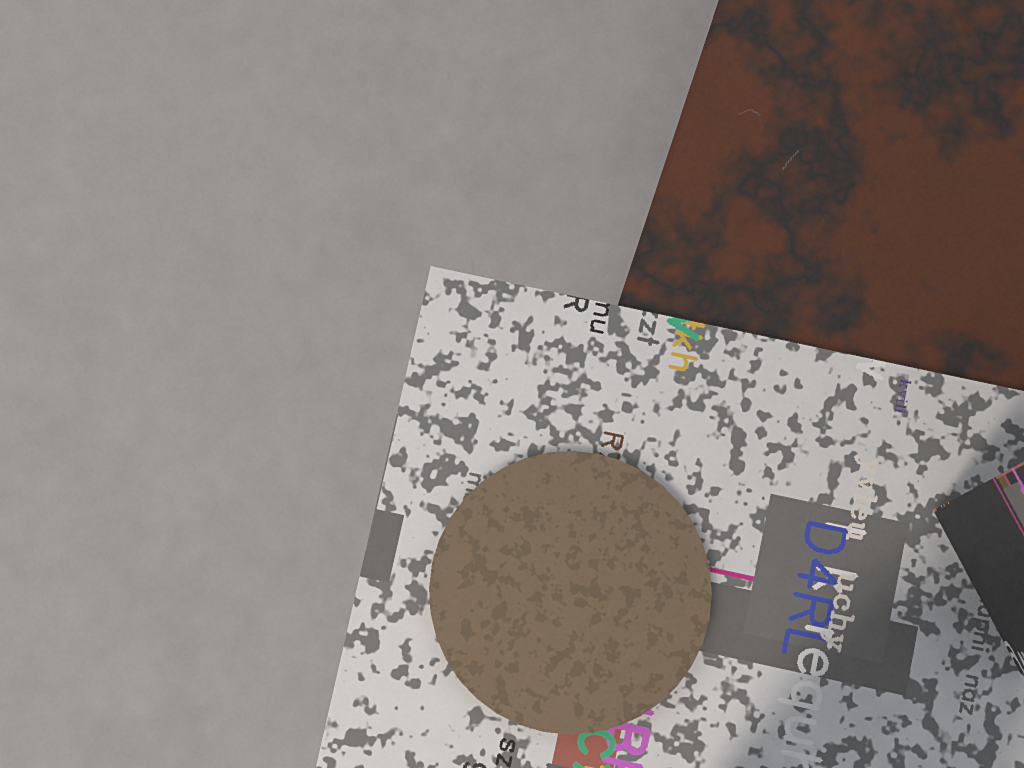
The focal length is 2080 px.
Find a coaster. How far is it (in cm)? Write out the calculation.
Position in the image: (570, 592)
Opposite edges: (444, 529), (695, 655)
Apparent size = sqrt((695 - 444)^2 + (655 - 529)^2) = 281 px
Actual size: about 8.7 cm
Depth = focal length * actual size / apparent size = 2080 * 8.7 / 281 = 64.4 cm
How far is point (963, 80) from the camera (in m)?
0.673
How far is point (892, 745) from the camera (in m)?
0.638
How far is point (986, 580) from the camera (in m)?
0.624
